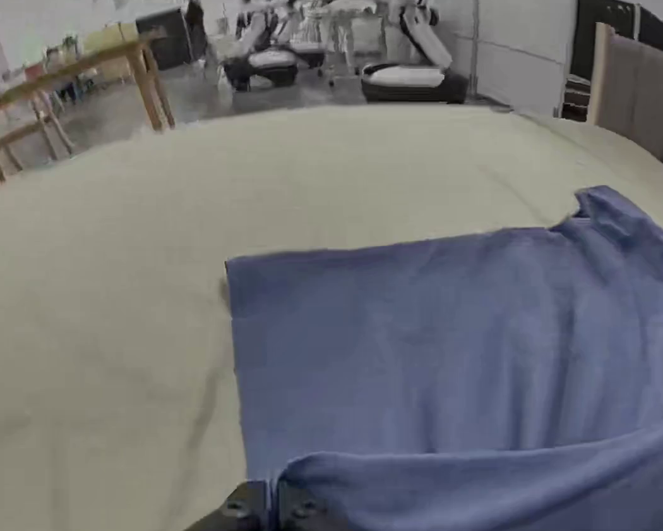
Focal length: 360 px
Tell me the distance between the camera and the point at <372, 339>. Use a full sentence.
Along the camera's viewing axis, the point at <372, 339> is 10.7 inches out.
distance from camera to the point at <194, 113>? Use a full sentence.
From the lens, the point at <194, 113> is about 115.4 inches away.
What's the depth of the point at <21, 512> in this frame? Use a full sentence.
Looking through the camera, the point at <21, 512> is about 5.5 inches away.
